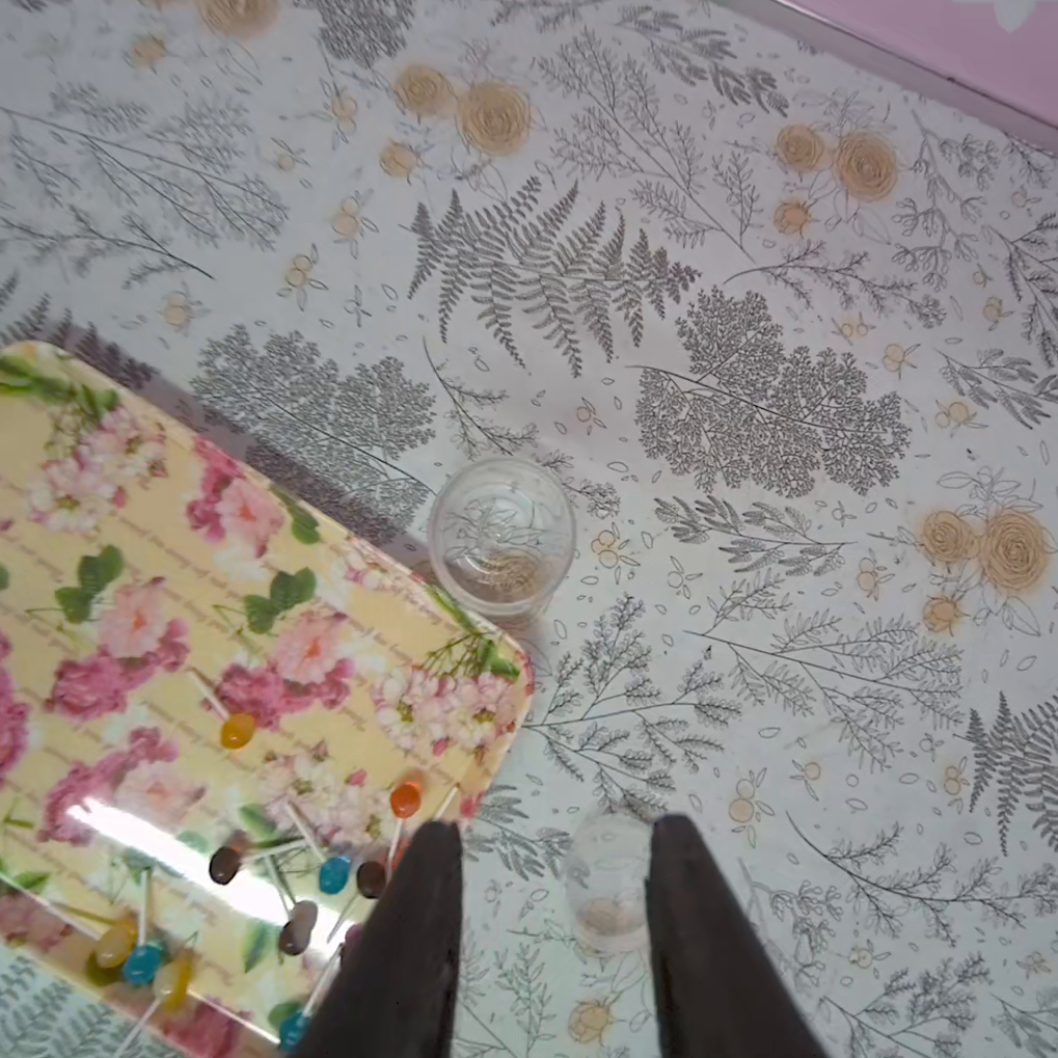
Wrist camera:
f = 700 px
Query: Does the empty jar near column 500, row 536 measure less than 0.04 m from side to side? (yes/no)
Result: no
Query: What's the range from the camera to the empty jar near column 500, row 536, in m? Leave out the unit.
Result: 0.365
